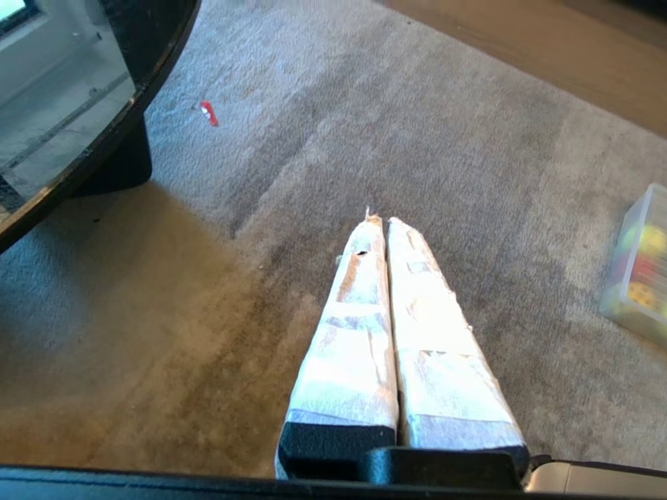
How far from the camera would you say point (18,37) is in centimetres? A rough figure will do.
36 cm

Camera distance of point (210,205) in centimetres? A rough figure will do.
80 cm

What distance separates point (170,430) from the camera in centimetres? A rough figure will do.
63 cm

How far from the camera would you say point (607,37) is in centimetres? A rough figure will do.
114 cm

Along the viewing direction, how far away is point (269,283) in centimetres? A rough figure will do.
74 cm

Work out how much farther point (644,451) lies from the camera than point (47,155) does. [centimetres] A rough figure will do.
36 cm

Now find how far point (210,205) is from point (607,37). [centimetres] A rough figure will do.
109 cm

